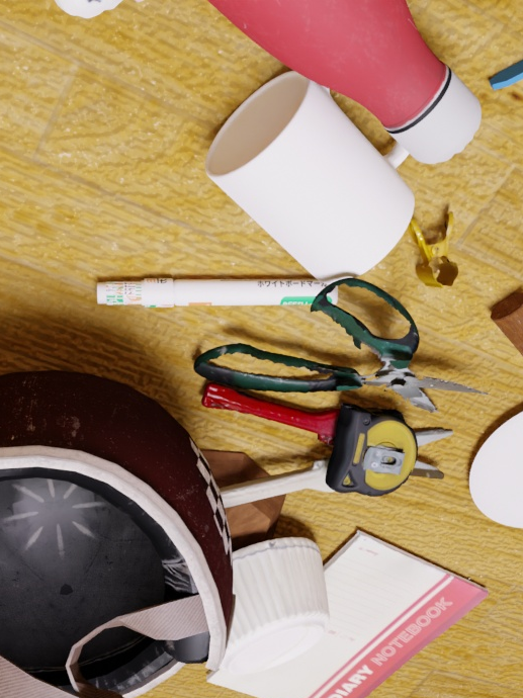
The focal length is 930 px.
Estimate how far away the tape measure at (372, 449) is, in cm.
63.9
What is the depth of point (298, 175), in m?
0.468
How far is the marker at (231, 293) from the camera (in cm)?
56.9
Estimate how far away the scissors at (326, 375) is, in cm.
60.2
